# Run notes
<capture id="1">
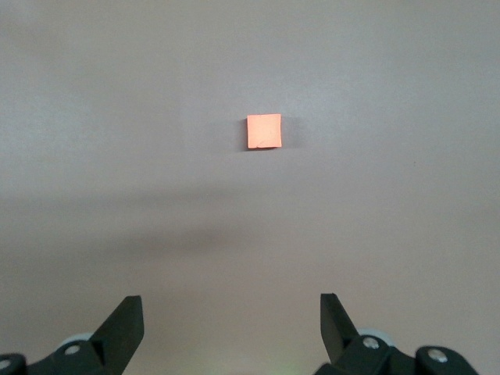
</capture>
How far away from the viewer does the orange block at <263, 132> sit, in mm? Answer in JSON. {"answer_mm": 553}
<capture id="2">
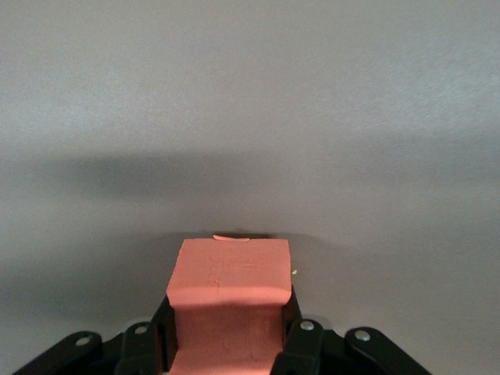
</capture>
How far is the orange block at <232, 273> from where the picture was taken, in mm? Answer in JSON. {"answer_mm": 145}
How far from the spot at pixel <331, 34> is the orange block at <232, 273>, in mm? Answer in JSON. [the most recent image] {"answer_mm": 148}
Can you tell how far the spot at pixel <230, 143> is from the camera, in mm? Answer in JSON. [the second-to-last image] {"answer_mm": 610}
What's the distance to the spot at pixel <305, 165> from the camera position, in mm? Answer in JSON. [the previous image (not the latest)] {"answer_mm": 617}
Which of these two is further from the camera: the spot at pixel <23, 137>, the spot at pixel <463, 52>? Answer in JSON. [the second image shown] {"answer": "spot at pixel <23, 137>"}
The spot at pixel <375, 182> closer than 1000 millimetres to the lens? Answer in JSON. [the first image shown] {"answer": true}
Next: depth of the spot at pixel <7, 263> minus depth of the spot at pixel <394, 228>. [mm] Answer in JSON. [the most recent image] {"answer_mm": 36}
